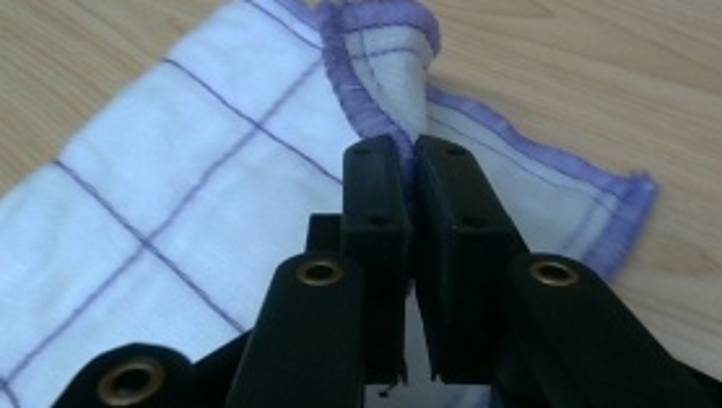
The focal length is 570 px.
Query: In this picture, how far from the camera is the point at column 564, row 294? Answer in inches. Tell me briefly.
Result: I'd estimate 2.7 in.
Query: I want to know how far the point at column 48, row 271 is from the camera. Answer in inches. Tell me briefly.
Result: It's 6.0 in away.
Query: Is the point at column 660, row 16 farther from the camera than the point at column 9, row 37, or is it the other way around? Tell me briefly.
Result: The point at column 9, row 37 is deeper.
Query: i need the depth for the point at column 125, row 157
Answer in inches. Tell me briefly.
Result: Looks like 6.3 in.
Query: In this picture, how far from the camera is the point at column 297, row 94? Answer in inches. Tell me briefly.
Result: 6.5 in or so.
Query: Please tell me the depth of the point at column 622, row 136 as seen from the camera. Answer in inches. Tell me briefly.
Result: The depth is 6.1 in.
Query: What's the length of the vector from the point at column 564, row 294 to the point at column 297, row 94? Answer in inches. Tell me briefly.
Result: I'd say 4.5 in.
